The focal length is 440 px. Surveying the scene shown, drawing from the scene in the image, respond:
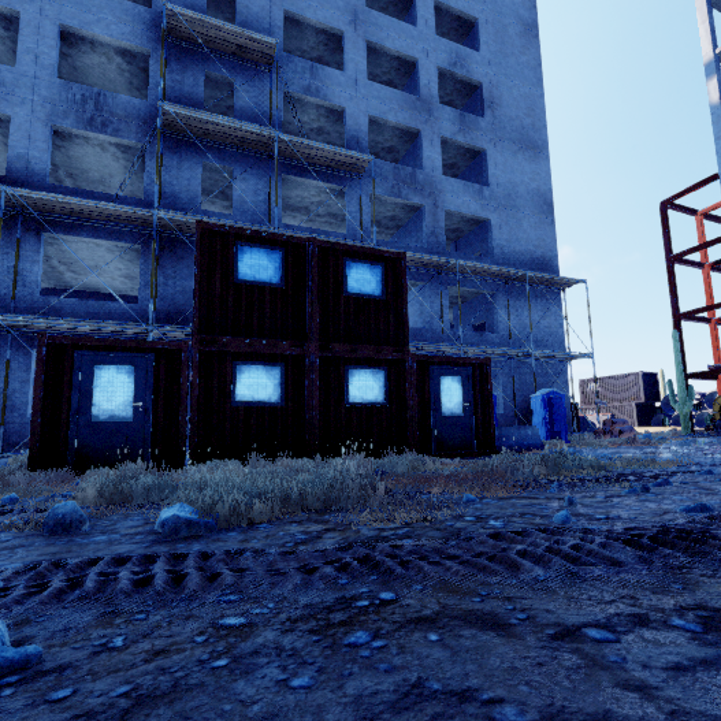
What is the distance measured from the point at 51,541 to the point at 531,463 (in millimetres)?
5408

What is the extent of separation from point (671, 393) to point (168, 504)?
97.0 feet

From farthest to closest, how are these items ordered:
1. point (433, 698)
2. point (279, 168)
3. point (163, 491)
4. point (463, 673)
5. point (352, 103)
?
point (352, 103)
point (279, 168)
point (163, 491)
point (463, 673)
point (433, 698)

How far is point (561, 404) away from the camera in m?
18.8

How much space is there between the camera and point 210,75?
19021mm

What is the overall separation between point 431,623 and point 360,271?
974cm

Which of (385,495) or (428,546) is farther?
(385,495)

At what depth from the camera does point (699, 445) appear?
1328 cm

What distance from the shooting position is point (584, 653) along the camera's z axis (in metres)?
1.23

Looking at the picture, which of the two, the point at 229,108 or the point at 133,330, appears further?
the point at 229,108

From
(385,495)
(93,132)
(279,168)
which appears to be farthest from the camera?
(279,168)

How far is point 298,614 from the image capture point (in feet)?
5.35

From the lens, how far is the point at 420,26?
23.3m

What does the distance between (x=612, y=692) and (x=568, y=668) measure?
14 cm

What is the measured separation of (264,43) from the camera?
18.4 metres

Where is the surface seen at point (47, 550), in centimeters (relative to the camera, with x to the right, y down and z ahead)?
(-195, 120, 286)

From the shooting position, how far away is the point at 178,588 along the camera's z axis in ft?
6.50

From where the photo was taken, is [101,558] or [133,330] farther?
[133,330]

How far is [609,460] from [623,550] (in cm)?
645

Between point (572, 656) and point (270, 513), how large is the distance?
273 cm

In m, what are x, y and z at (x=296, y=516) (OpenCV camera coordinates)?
(-0.52, 1.31, 3.67)

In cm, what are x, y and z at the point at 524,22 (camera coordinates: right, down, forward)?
(998, -2028, 2637)

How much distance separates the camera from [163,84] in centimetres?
1776
